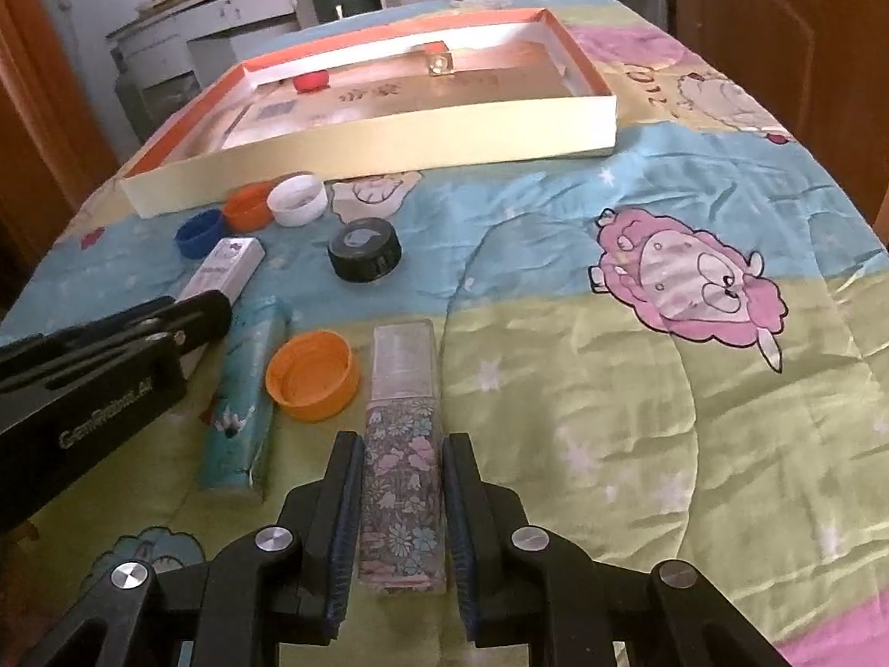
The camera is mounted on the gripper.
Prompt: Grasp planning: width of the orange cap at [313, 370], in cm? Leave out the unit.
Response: 3.0

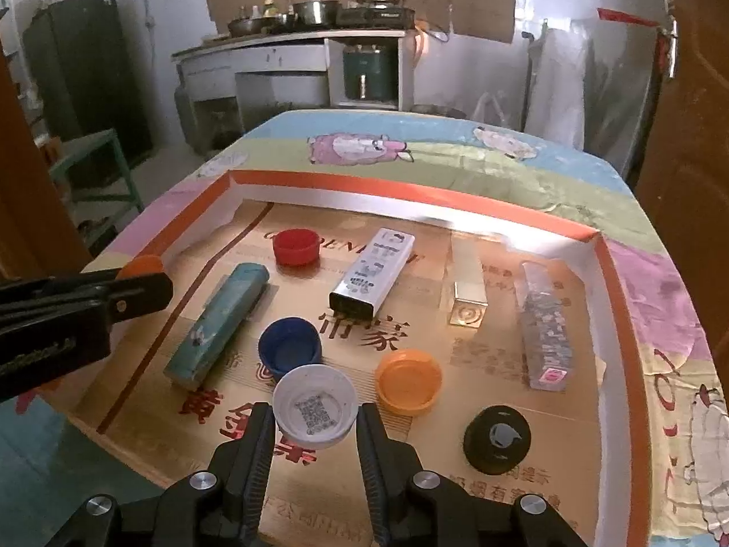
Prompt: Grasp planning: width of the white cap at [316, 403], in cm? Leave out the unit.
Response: 3.0

